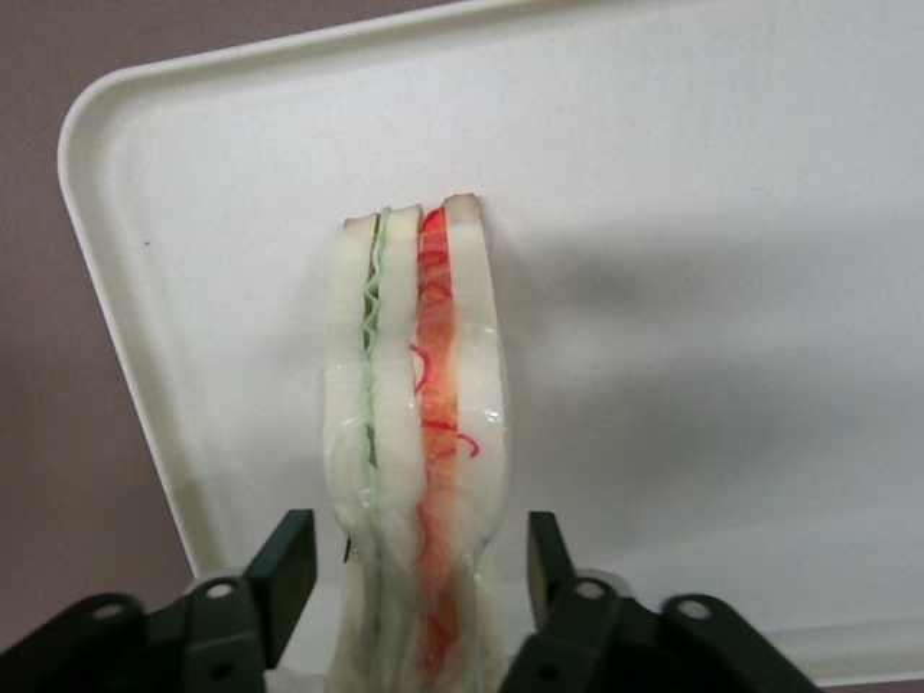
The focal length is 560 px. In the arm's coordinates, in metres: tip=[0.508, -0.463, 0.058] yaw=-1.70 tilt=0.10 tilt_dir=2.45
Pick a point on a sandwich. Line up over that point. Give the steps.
Sandwich: at (420, 461)
Spot straight below the gripper: (424, 533)
Gap right in the picture ≈ 0.001 m
Gap up in the picture ≈ 0.028 m
Picture right, in the arm's axes = (cos(yaw), sin(yaw)) = (cos(-1.70), sin(-1.70)) = (-0.129, -0.992)
Picture up, in the arm's axes = (-sin(yaw), cos(yaw)) = (0.992, -0.129)
Move = gap right × picture right + gap up × picture up = 0.001 × (-0.129, -0.992) + 0.028 × (0.992, -0.129) = (0.028, -0.005) m
Target = tip + move = (0.508, -0.463) + (0.028, -0.005) = (0.536, -0.468) m
Distance to move = √(0.028² + (-0.005)²) = 0.028 m
Lined up before moving (within 0.02 m)? 0.028 ≥ 0.02, so no
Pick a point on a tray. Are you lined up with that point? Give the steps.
Tray: at (692, 288)
Spot straight below the gripper: (424, 533)
Gap right in the picture ≈ 0.089 m
Gap up in the picture ≈ 0.064 m
Picture right, in the arm's axes = (cos(yaw), sin(yaw)) = (cos(-1.70), sin(-1.70)) = (-0.129, -0.992)
Picture up, in the arm's axes = (-sin(yaw), cos(yaw)) = (0.992, -0.129)
Move = gap right × picture right + gap up × picture up = 0.089 × (-0.129, -0.992) + 0.064 × (0.992, -0.129) = (0.052, -0.097) m
Target = tip + move = (0.508, -0.463) + (0.052, -0.097) = (0.560, -0.560) m
Distance to move = √(0.052² + (-0.097)²) = 0.110 m
Lined up (within 0.02 m)? 0.110 ≥ 0.02, so no
